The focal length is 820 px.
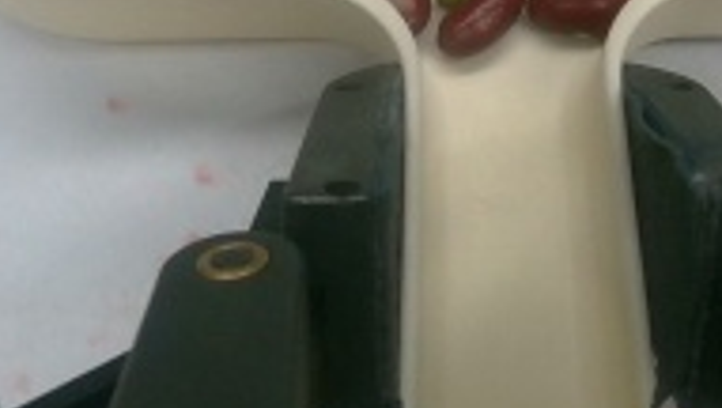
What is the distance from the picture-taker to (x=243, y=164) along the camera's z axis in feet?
0.39

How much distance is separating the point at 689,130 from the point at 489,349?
0.121 ft

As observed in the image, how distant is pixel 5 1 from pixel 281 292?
6.3cm

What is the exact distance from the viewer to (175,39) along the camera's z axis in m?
0.12

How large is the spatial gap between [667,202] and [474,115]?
3.6 centimetres

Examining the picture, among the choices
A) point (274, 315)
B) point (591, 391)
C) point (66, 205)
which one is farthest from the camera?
point (66, 205)

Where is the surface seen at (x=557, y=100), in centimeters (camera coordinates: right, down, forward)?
(2.6, -1.4, 10.5)

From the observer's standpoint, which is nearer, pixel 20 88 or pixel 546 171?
pixel 546 171

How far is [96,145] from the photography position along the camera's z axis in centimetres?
12.3

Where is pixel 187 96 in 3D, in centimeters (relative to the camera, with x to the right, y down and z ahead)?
(-2.5, -1.6, 12.3)

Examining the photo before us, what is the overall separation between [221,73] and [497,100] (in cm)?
4.2

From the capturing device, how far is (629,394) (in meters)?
0.09

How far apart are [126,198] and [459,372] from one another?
0.05 meters

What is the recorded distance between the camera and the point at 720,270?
6.8 cm

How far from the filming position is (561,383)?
0.10m

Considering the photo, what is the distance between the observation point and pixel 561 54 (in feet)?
0.35

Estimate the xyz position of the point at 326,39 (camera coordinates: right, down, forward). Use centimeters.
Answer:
(-0.4, -2.2, 11.0)

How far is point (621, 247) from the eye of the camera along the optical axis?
0.10m

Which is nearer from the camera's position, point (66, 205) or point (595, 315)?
point (595, 315)

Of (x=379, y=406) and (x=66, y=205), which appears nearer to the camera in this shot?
(x=379, y=406)

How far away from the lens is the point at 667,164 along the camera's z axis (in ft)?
0.25

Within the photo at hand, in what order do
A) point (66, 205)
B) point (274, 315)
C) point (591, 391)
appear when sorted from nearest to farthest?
point (274, 315), point (591, 391), point (66, 205)
